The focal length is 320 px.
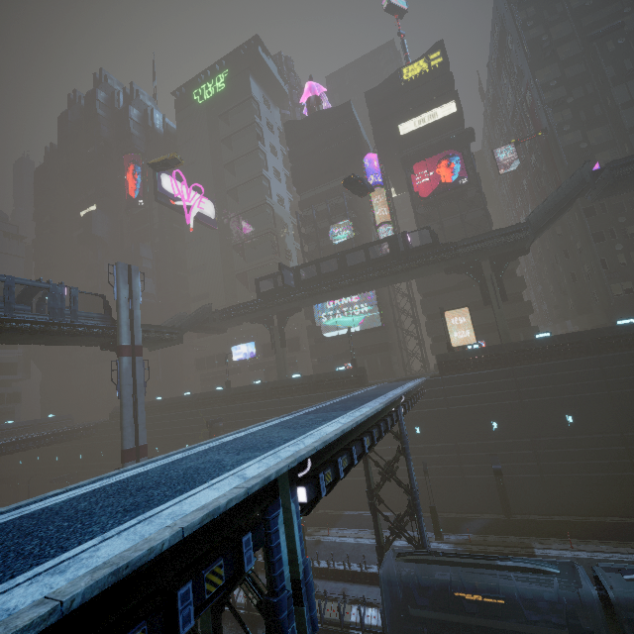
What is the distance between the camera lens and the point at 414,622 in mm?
15359

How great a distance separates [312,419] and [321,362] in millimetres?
36429

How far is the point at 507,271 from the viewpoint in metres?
39.2

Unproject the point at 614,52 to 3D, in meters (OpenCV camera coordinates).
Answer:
(33.10, -29.47, 35.25)

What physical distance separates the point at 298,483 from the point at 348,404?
756cm

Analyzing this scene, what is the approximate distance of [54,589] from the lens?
9.58ft

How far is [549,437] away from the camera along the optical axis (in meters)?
26.3

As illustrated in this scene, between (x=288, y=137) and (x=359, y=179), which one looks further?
(x=288, y=137)

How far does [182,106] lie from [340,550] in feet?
291

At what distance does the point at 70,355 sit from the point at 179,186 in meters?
50.4

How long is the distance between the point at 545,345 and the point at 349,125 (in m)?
41.6

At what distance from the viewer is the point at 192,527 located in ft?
12.7

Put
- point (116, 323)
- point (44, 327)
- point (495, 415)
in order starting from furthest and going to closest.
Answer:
point (116, 323) → point (495, 415) → point (44, 327)

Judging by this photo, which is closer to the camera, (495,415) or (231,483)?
(231,483)

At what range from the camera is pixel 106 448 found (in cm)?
4894

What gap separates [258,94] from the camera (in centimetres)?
6719

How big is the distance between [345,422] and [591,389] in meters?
25.9

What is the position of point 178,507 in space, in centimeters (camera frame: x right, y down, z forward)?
(-198, 273, 453)

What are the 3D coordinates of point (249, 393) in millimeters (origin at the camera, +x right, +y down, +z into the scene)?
(-8455, 9566, 39500)

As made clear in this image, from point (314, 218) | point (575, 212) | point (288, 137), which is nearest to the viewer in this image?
point (575, 212)

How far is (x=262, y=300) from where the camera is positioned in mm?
40312

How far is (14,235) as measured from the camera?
79688 millimetres

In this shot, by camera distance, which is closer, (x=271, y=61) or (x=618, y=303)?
(x=618, y=303)
